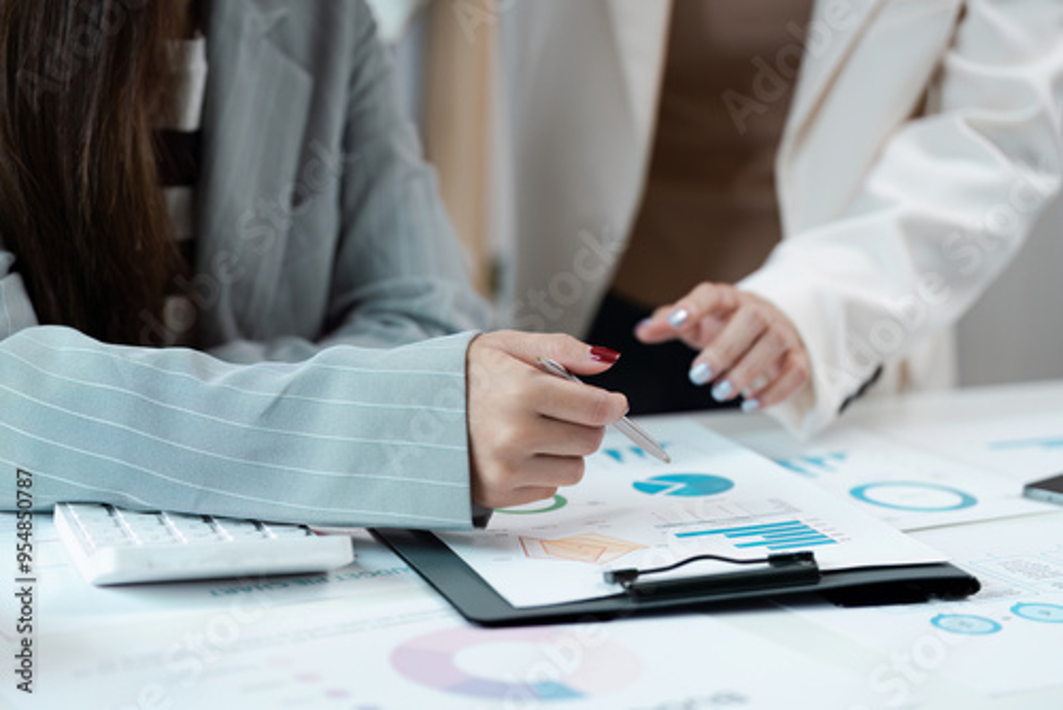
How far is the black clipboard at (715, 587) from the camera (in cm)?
61.0
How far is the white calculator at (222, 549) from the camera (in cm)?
61.6
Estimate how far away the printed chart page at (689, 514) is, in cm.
69.3
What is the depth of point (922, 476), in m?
0.85
